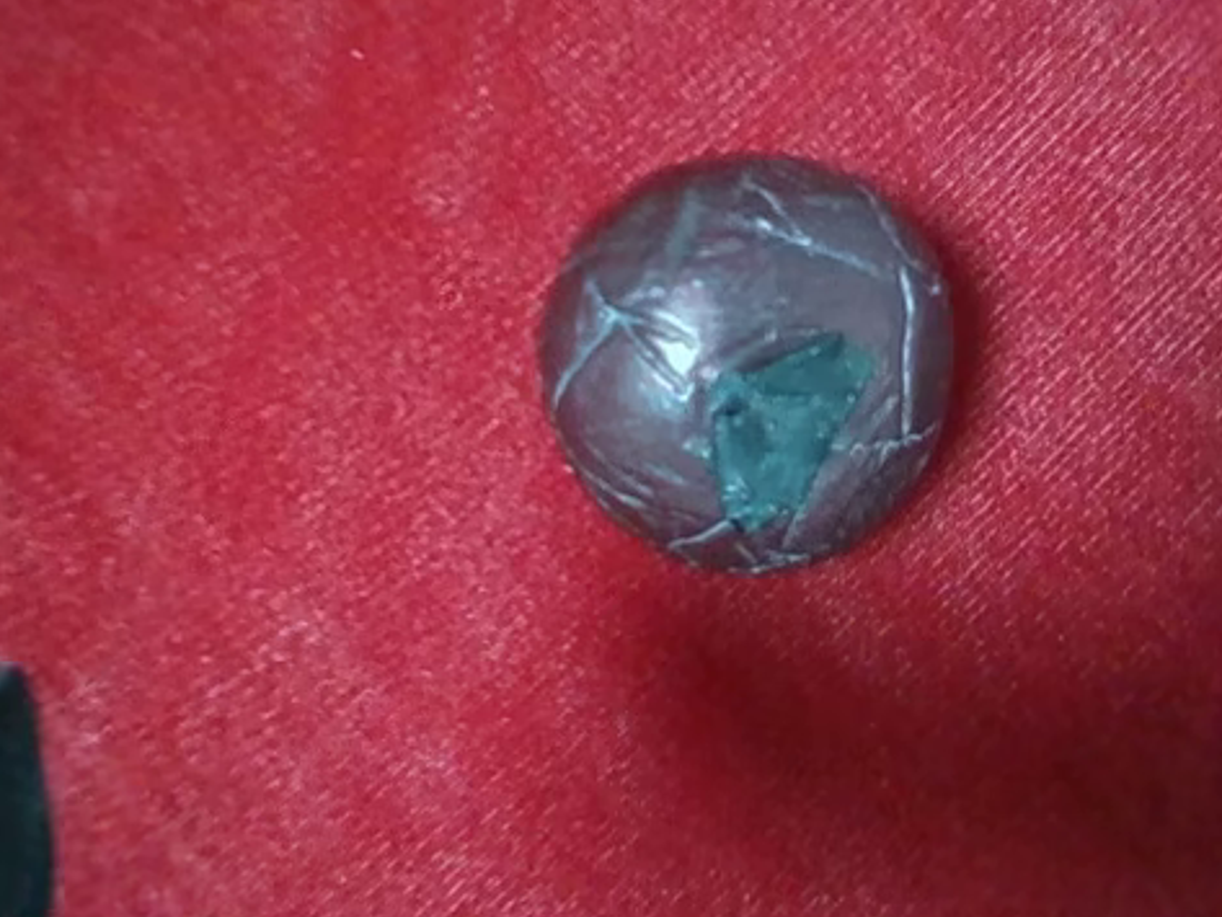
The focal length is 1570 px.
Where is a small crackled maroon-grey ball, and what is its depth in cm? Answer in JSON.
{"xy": [747, 331], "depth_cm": 18.7}
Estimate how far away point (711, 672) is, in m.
0.218
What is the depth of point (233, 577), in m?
0.219
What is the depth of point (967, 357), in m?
0.226
